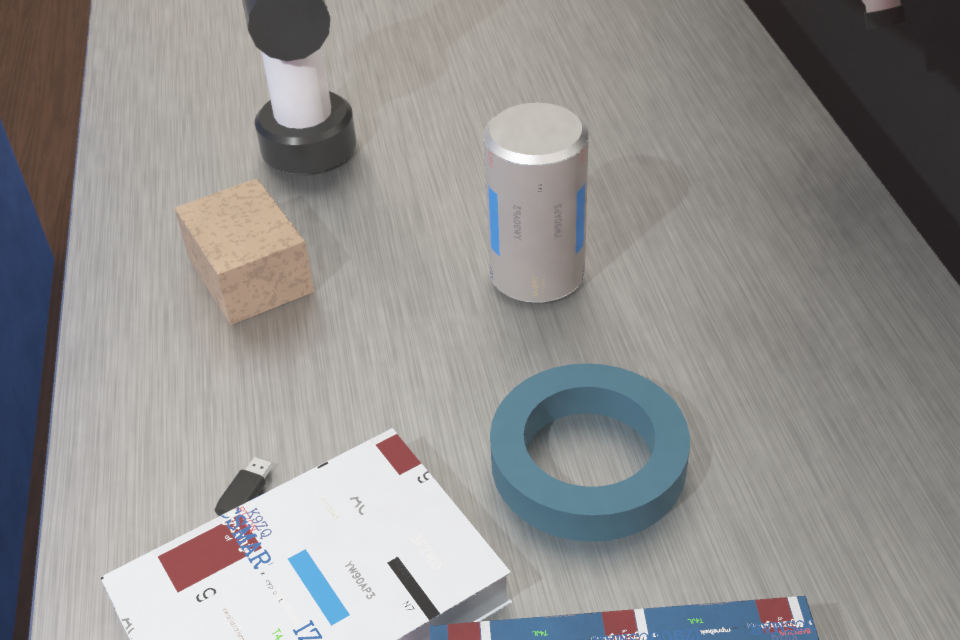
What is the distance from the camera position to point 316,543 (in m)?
0.619

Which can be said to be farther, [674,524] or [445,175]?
[445,175]

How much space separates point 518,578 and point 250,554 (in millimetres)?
144

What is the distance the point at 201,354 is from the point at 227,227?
0.089 m

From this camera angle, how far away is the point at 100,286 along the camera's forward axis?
2.698ft

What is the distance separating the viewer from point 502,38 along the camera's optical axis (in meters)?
1.048

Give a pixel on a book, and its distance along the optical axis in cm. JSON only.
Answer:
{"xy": [320, 561], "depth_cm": 61.1}

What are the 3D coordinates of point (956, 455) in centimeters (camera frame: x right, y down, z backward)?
(27.9, 7.9, -68.1)

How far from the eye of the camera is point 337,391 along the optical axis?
73.9 centimetres

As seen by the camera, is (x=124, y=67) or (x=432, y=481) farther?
(x=124, y=67)

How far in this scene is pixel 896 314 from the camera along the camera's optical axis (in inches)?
30.26

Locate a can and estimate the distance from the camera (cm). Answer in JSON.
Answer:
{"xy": [536, 200], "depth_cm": 72.6}

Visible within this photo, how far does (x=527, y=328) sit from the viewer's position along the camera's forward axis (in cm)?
77.3

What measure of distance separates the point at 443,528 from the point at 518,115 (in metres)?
0.272

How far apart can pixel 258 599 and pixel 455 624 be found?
0.341 ft

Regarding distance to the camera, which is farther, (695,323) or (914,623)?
(695,323)

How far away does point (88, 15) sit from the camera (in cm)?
242.2

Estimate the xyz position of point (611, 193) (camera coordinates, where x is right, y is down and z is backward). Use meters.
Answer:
(0.099, -0.095, -0.876)

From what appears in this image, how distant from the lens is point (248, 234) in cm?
78.3
